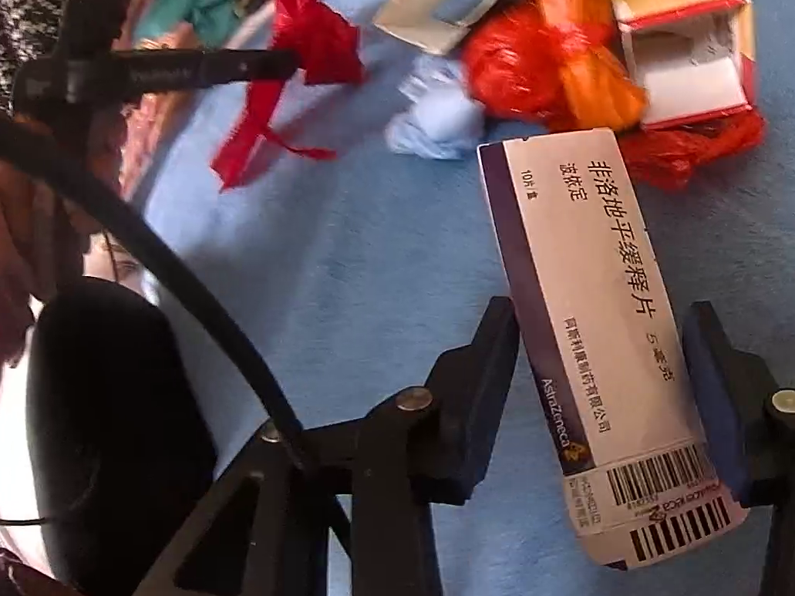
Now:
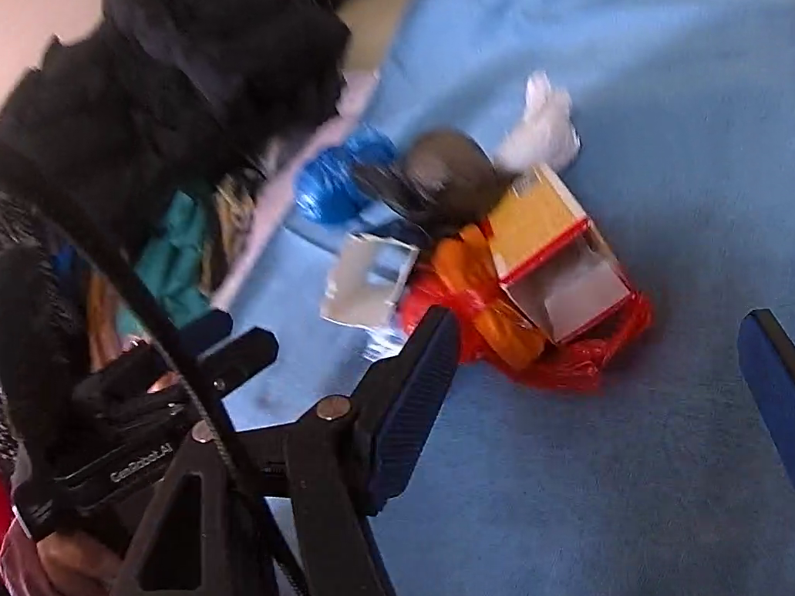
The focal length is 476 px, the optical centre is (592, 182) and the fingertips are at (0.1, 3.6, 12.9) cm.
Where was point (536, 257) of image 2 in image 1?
[668, 12]
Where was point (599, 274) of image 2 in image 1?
[718, 69]
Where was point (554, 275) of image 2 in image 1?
[665, 54]
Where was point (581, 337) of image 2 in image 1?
[679, 127]
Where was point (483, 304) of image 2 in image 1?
[585, 46]
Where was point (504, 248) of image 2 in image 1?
out of view
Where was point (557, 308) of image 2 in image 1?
[660, 87]
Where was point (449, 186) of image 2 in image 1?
out of view
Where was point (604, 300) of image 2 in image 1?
[715, 99]
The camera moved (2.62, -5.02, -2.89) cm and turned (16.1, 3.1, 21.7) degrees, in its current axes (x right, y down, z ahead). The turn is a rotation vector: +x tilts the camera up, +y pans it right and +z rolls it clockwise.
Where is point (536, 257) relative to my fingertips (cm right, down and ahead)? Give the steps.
In image 1: (668, 12)
Lens distortion: too large to triangulate
Estimated depth ~ 19.4 cm
Right of the camera = (x - centre x) * depth / focal length = (536 - 592) * 19.4 / 476 = -2.3 cm
Down from the camera = (y - centre y) * depth / focal length = (257 - 182) * 19.4 / 476 = 3.1 cm
Offset = (right, down, depth) - fingertips = (-2.3, 3.1, 19.4) - (0.1, 3.6, 12.9) = (-2.4, -0.5, 6.5) cm
Between the fingers? no
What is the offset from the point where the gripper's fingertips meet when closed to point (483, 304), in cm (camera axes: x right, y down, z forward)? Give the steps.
In image 1: (585, 46)
Lens distortion: too large to triangulate
Estimated depth ~ 19.6 cm
Right of the camera ~ -4.7 cm
Down from the camera ~ 5.3 cm
Offset = (right, down, depth) - fingertips = (-4.7, 5.3, 19.6) - (0.1, 3.6, 12.9) = (-4.8, 1.7, 6.7) cm
Between the fingers? no
